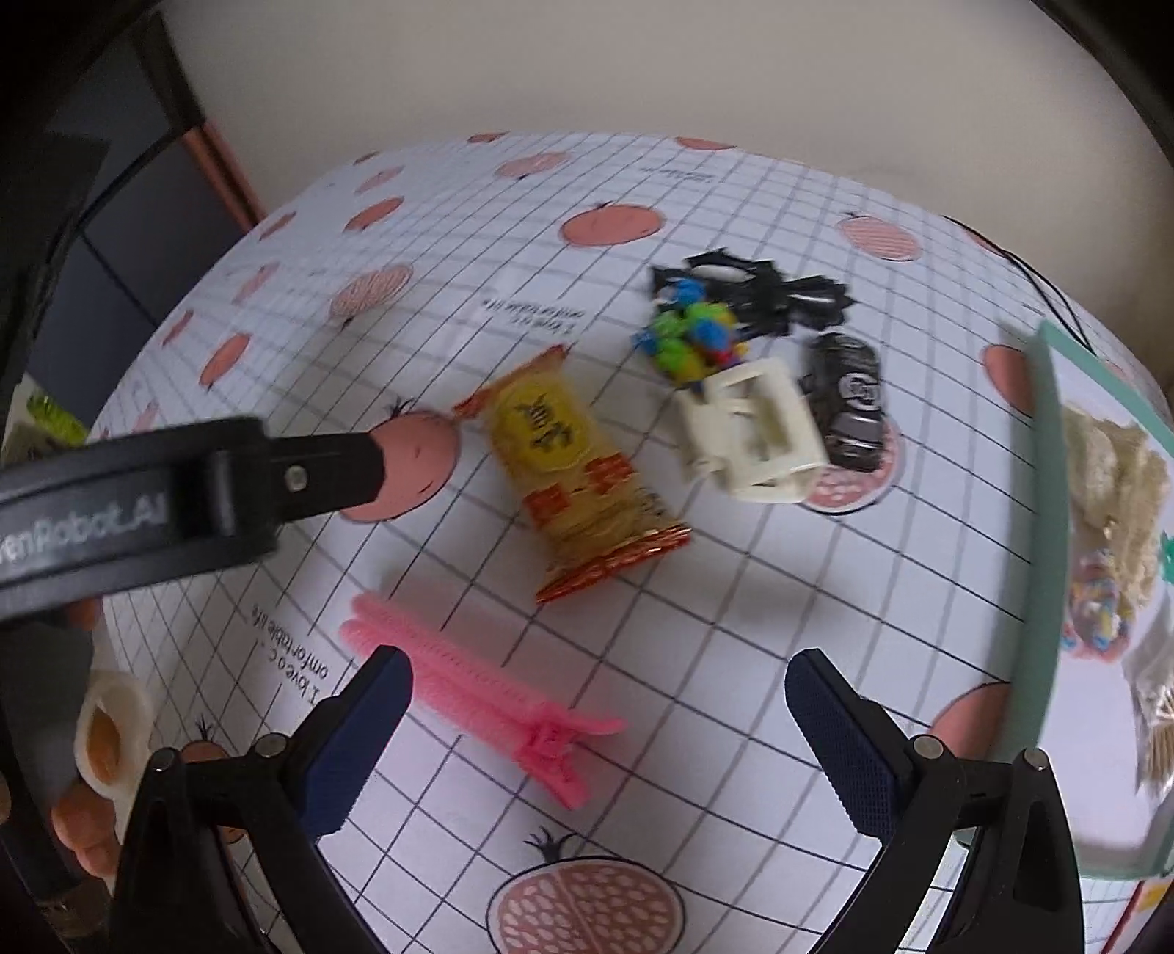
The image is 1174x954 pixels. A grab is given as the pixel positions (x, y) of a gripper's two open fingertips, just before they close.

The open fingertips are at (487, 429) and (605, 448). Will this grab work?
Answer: No

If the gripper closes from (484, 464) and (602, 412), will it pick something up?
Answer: Yes

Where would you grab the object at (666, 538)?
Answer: [[491, 506], [629, 434]]

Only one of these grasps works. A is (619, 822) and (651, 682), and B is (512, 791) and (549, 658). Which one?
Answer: B

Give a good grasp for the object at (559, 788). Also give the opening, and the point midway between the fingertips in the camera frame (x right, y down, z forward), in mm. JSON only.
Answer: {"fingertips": [[439, 737], [491, 633]], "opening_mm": 44, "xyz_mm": [-46, 59, 148]}

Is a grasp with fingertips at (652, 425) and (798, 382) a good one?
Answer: Yes

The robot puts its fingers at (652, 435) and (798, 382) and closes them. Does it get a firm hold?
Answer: Yes

